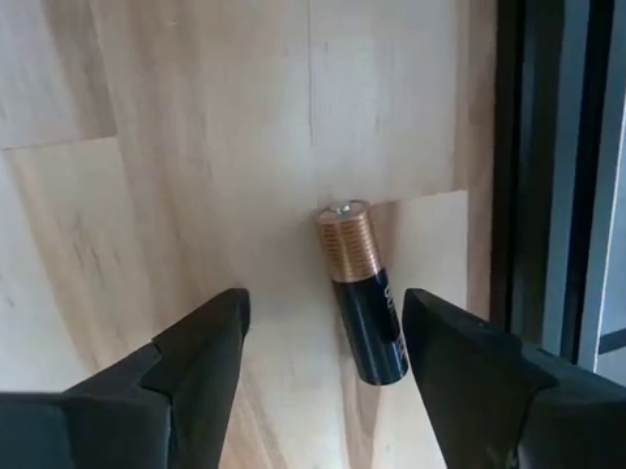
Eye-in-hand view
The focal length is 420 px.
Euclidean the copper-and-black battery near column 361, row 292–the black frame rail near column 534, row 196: 5.6 cm
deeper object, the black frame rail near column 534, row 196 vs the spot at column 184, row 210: The black frame rail near column 534, row 196
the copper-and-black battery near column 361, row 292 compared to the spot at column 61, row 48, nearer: The spot at column 61, row 48
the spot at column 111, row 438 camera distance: 4.3 cm
